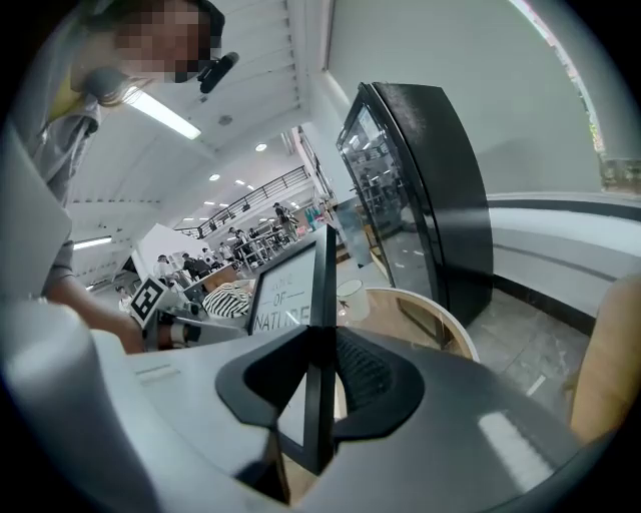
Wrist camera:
Seen from the camera, pixel (229, 157) lies at a depth of 2398 millimeters.
From the look of it, pixel (378, 169) is 477 millimeters from the camera.
The distance between the lens and pixel (292, 248) is 159 millimeters.
Out of pixel (286, 332) and pixel (417, 199), closest to the camera is pixel (286, 332).
Comparing pixel (373, 157) with pixel (389, 116), the nearer to the camera is pixel (389, 116).
